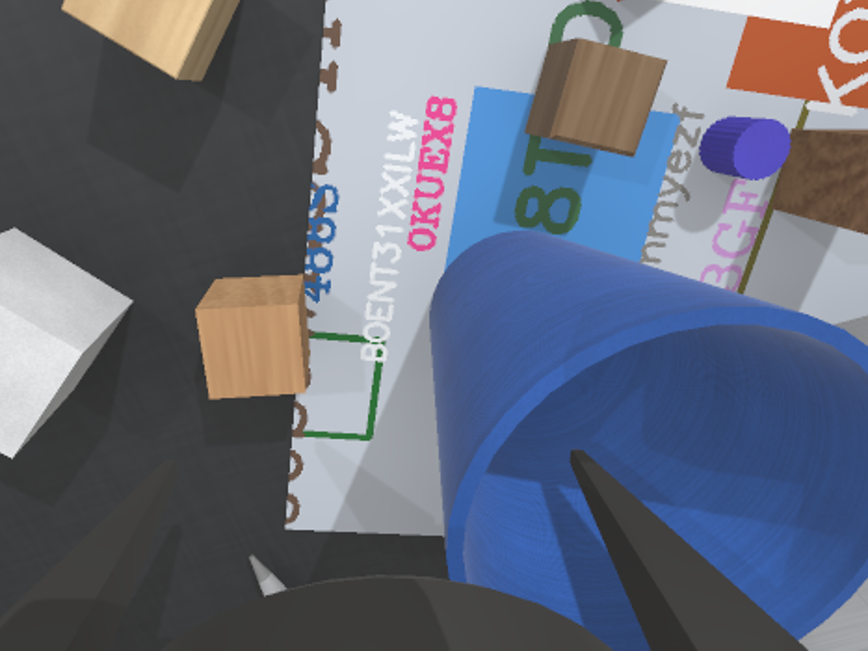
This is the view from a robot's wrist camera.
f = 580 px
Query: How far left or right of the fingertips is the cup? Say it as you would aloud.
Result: right: eight centimetres
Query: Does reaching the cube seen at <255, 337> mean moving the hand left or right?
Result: left
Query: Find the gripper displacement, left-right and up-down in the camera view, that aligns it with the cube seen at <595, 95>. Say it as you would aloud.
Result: right: six centimetres; up: nine centimetres
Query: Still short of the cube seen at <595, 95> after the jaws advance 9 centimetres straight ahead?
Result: no
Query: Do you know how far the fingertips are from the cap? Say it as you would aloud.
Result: fourteen centimetres
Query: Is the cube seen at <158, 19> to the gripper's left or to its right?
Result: left
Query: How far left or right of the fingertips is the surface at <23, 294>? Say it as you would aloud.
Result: left: ten centimetres
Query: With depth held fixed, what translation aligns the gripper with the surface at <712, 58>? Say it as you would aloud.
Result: right: ten centimetres; up: ten centimetres
